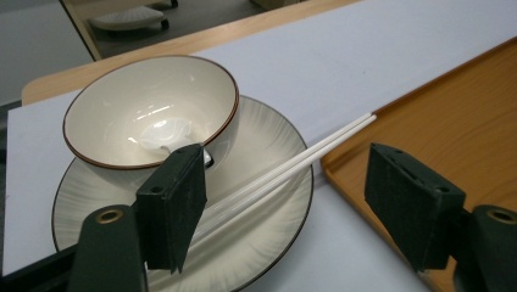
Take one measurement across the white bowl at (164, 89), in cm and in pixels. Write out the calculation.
True size ≈ 11.4 cm
Edge pixels: (66, 113), (236, 111)
Apparent size = √((236 − 66)² + (113 − 111)²) = 170 px
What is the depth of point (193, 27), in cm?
160.8
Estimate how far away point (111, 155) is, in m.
0.19
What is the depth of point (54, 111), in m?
0.29
